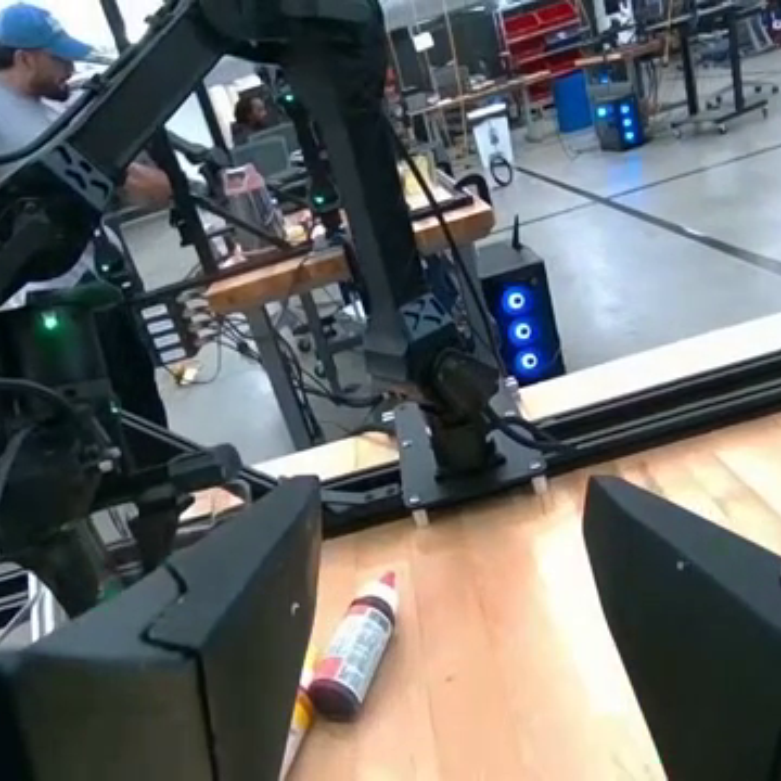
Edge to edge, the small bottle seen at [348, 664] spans 3.5cm.
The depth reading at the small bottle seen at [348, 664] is 44.2cm.
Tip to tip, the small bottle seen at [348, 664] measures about 11.1cm.
